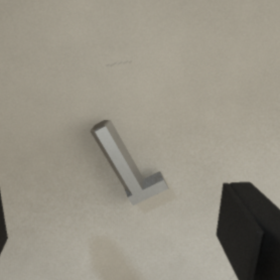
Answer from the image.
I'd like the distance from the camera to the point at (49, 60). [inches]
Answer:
5.0 in or so.
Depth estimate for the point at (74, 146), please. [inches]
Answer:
About 5.5 in from the camera.
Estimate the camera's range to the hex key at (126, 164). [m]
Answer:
About 0.136 m from the camera.
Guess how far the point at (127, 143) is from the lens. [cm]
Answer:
Roughly 14.2 cm from the viewpoint.
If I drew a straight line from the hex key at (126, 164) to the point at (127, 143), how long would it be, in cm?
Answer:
~1.1 cm
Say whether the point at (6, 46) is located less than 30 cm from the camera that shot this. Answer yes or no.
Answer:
yes
